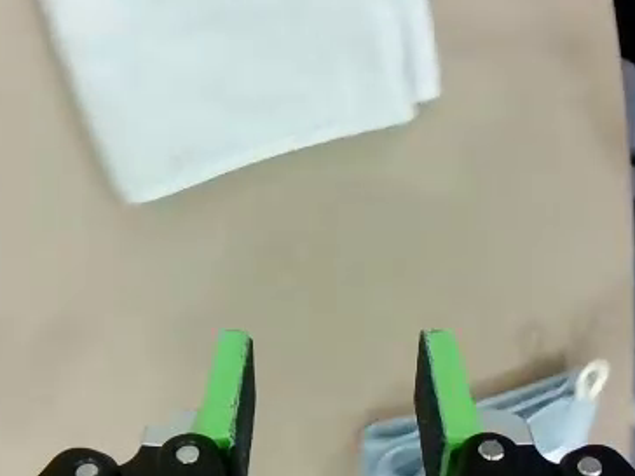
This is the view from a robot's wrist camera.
Let me know the depth of the spot at pixel <590, 105>. [centimetres] 35.0 centimeters
What distance separates the spot at pixel <445, 143> from the camera (centimetres)? 33.8 centimeters
80 centimeters — is the spot at pixel <84, 354> closer than that to the camera? Yes
What's the camera depth reading for the spot at pixel <398, 279> (centimetres)? 36.1 centimeters
the depth at the spot at pixel <191, 192> (centimetres)? 31.8 centimeters
